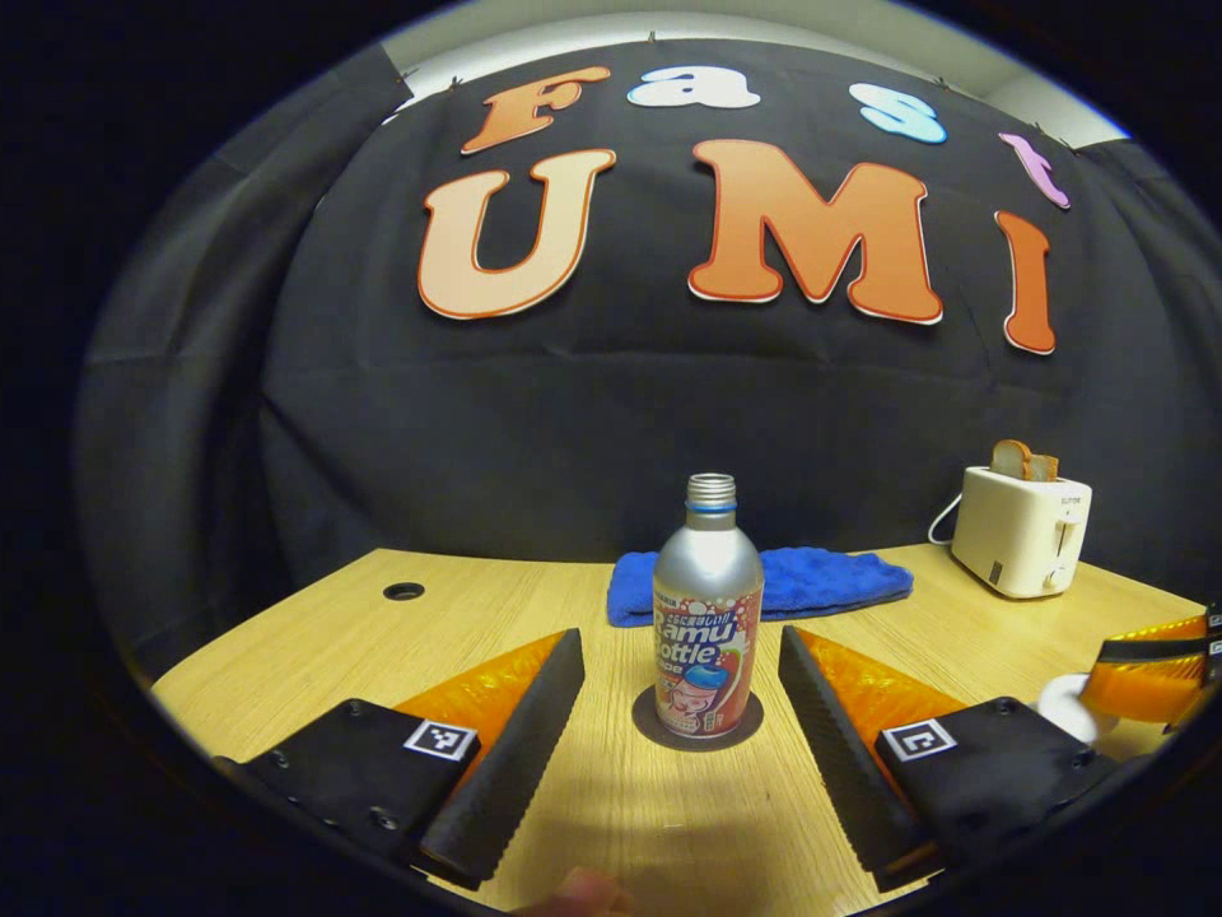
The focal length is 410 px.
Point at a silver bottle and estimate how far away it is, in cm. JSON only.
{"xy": [705, 575], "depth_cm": 17.8}
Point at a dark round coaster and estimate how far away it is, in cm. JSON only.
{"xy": [643, 711], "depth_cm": 22.8}
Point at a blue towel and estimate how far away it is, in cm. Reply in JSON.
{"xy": [819, 581], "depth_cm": 42.1}
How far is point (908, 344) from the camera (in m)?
0.475
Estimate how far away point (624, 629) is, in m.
0.356
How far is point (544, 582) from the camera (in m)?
0.459
